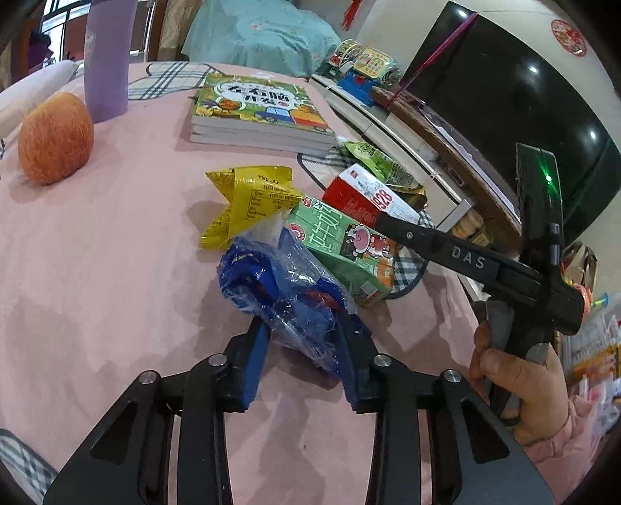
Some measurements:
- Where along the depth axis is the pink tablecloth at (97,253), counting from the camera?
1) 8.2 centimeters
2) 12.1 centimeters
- 2
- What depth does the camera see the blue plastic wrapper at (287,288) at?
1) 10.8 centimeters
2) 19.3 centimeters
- 1
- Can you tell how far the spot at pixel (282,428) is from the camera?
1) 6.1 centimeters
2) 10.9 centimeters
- 2
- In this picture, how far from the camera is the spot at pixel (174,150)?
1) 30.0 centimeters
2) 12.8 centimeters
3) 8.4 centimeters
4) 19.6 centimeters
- 4
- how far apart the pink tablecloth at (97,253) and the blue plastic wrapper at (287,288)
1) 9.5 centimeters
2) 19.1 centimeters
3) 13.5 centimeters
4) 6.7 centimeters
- 3
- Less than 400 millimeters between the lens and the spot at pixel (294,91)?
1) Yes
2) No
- 1
